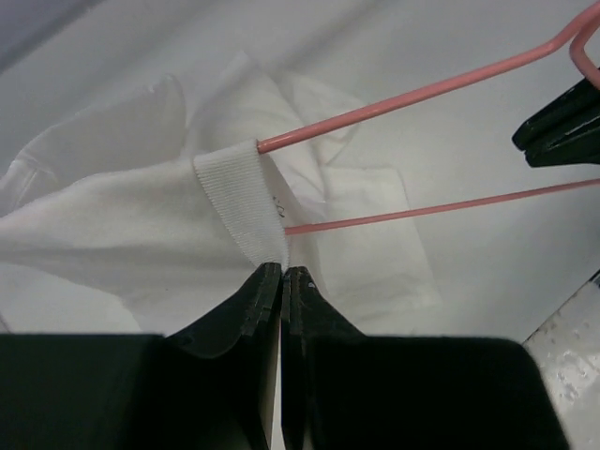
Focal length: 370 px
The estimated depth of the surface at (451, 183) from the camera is 0.462 m.
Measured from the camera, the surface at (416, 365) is 0.032 m away.
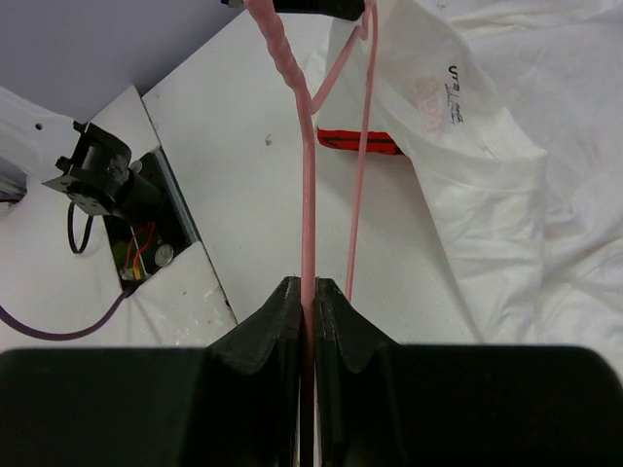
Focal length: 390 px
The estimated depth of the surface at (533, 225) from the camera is 0.283 m.
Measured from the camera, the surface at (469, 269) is 0.302 m away.
